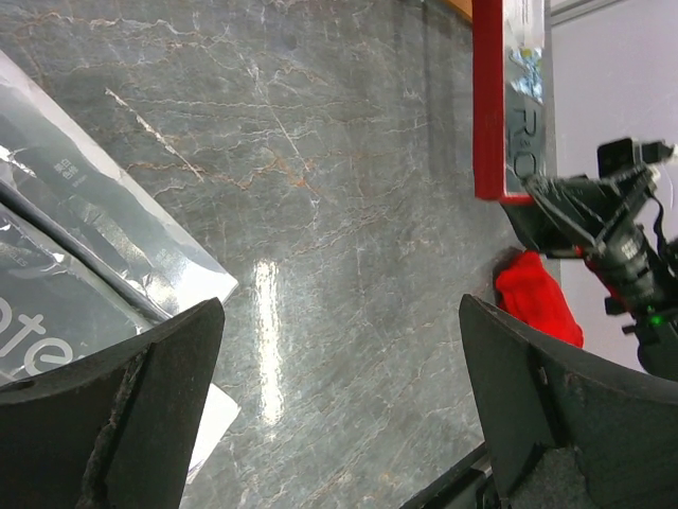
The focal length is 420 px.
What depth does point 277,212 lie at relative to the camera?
0.963 ft

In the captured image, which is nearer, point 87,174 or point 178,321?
point 178,321

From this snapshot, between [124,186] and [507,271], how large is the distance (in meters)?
0.48

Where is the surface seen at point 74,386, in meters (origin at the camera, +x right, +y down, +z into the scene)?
(-0.049, 0.024, 0.074)

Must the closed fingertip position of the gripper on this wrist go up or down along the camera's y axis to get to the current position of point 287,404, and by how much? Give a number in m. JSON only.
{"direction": "down", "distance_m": 0.087}

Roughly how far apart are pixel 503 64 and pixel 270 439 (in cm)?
34.5

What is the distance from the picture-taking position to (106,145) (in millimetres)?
214

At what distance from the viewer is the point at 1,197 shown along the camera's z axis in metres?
0.16

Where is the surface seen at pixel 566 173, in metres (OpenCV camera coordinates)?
(0.415, -0.155, 0.772)

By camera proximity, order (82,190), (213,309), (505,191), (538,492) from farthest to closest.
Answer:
1. (505,191)
2. (82,190)
3. (213,309)
4. (538,492)

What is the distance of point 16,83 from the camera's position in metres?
0.15

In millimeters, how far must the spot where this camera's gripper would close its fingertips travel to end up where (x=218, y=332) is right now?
44

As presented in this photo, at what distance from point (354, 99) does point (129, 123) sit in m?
0.19

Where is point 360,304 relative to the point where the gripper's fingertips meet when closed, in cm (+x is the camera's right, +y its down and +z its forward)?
(1.5, 2.3, 20.6)

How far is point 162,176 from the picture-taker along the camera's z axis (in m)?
0.23

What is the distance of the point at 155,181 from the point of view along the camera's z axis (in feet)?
0.76

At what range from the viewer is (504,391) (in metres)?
0.11

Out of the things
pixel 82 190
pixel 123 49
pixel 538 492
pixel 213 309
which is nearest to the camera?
pixel 538 492

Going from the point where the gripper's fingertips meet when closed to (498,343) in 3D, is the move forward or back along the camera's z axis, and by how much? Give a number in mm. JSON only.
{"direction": "back", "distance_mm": 37}

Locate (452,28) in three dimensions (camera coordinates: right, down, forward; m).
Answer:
(0.127, -0.269, 0.486)

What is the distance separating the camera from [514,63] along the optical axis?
34.7 centimetres

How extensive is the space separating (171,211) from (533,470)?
21.7 cm

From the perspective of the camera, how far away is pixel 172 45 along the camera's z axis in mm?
241

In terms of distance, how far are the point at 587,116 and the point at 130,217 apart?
81.7 cm

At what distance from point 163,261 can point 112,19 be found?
13.7 centimetres

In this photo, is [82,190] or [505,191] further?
[505,191]

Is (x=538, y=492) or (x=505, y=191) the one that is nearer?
(x=538, y=492)
